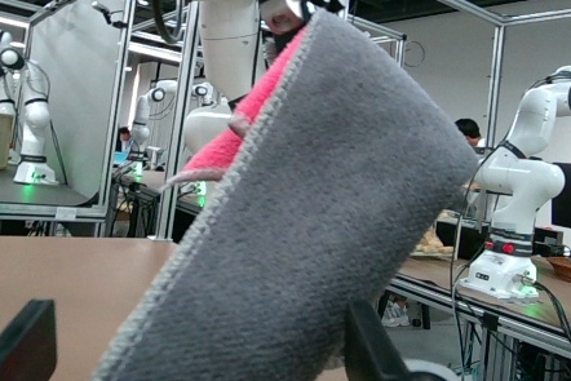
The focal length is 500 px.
* **jaw alignment to the towel at pixel (314, 231) (millimeters):** right: 34, up: 31
